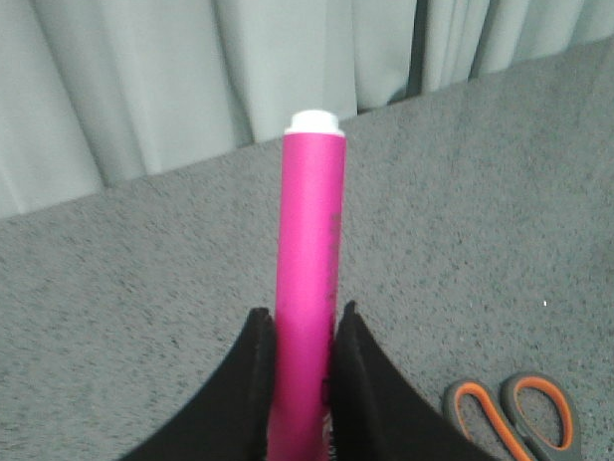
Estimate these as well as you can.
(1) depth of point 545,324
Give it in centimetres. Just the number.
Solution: 35.3
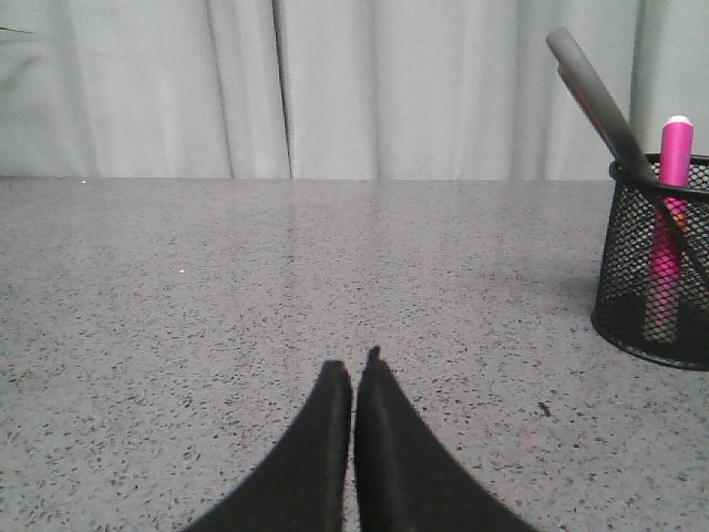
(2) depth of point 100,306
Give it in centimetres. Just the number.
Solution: 35.8
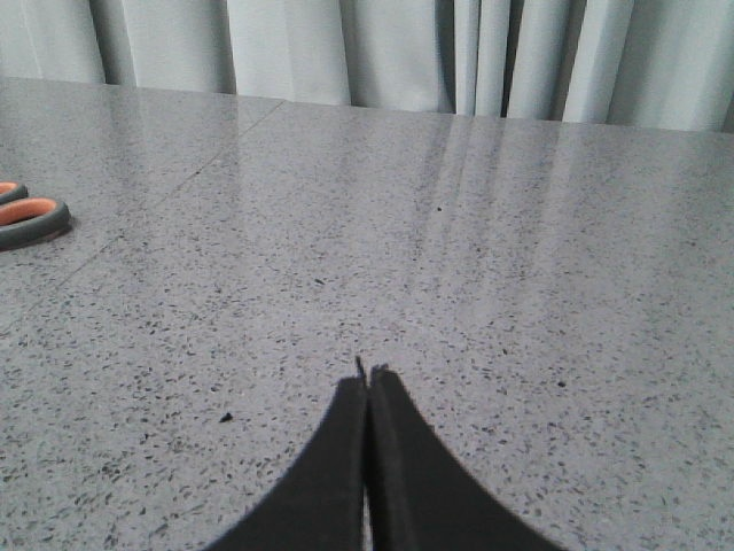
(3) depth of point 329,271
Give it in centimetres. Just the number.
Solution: 29.9
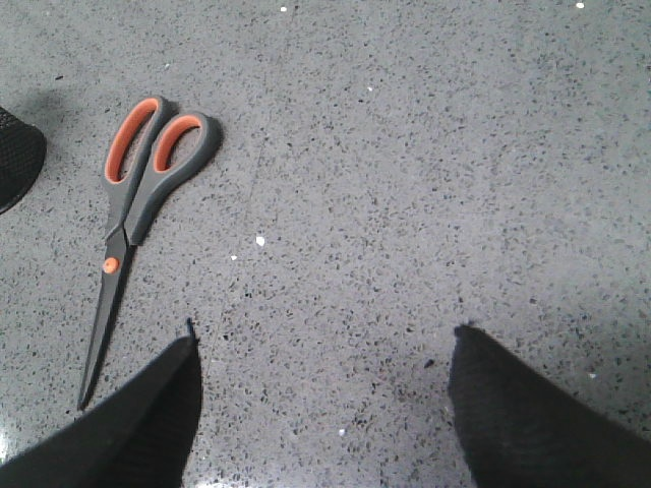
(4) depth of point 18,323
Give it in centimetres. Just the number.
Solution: 31.3
